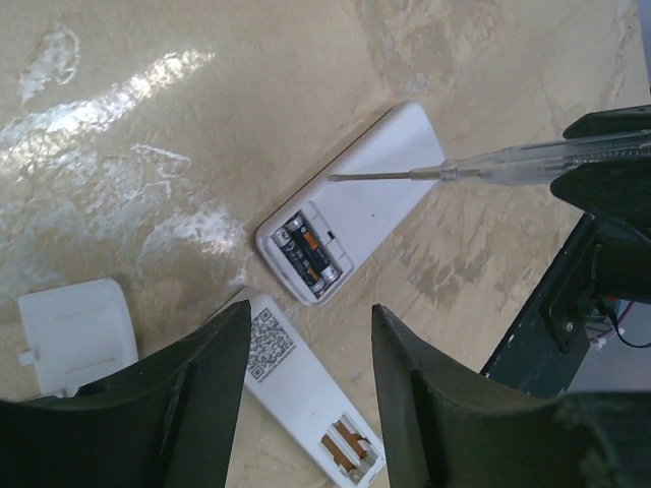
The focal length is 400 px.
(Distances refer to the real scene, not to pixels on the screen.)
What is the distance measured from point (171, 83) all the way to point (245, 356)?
12.3 centimetres

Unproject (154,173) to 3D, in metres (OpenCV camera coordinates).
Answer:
(-0.078, -0.032, 0.173)

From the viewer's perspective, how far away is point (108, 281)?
165 mm

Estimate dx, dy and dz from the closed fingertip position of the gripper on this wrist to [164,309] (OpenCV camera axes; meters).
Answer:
(-0.069, 0.004, 0.033)

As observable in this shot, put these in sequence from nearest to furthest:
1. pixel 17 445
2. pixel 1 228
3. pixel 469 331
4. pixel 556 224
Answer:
1. pixel 17 445
2. pixel 1 228
3. pixel 469 331
4. pixel 556 224

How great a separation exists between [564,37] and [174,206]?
0.380 metres

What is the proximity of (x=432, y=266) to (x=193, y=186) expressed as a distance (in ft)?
0.574

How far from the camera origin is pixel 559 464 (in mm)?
36

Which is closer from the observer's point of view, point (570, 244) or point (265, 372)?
point (265, 372)

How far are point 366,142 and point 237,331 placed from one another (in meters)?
0.137

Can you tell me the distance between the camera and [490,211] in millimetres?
319

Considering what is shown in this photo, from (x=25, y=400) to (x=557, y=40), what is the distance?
1.493ft

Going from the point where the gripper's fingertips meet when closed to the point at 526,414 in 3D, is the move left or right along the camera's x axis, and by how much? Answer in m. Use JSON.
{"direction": "right", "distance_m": 0.028}

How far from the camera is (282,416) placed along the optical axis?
0.199 metres

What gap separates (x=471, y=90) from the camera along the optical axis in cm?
29.2

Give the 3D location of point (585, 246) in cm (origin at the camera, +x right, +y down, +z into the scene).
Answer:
(25.7, -0.1, 39.9)

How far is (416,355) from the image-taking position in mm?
95

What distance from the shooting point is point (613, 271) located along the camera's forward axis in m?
0.383

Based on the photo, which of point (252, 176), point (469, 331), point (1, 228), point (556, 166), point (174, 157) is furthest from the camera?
point (469, 331)

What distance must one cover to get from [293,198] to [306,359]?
8.4 cm

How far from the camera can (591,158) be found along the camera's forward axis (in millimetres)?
118

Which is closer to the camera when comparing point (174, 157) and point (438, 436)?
point (438, 436)

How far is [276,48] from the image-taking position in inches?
7.91

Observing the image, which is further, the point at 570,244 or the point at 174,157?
the point at 570,244

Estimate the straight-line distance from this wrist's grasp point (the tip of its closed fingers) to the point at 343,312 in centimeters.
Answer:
9.6

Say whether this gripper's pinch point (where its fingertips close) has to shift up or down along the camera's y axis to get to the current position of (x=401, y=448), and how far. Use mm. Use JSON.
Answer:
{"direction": "down", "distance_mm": 21}

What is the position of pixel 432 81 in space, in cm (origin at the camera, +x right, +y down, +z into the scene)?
(6.8, -11.2, 26.8)
